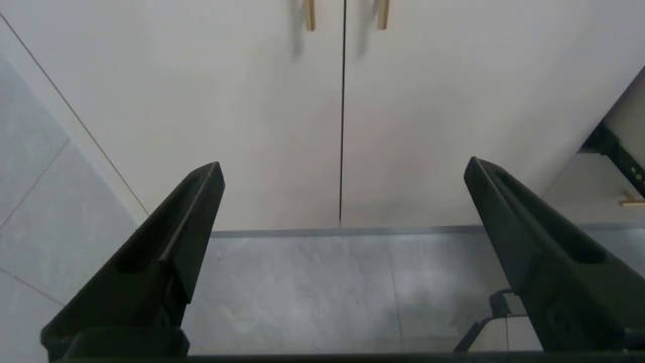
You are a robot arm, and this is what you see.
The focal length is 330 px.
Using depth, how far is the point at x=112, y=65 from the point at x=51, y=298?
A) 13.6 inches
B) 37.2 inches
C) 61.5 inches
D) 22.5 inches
A)
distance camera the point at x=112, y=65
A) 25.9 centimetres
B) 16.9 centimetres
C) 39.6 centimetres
C)
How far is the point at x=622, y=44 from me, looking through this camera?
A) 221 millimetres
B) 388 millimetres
B)
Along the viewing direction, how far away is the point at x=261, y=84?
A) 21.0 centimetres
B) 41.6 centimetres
B)
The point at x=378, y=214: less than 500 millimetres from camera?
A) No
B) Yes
A)
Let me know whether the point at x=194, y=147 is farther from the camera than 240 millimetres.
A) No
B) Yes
B)
